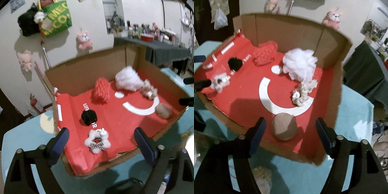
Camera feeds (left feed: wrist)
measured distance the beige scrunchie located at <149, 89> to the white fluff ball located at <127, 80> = 77 millimeters.
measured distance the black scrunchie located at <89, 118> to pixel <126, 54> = 253 millimeters.
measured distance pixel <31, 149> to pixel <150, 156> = 320 millimeters.
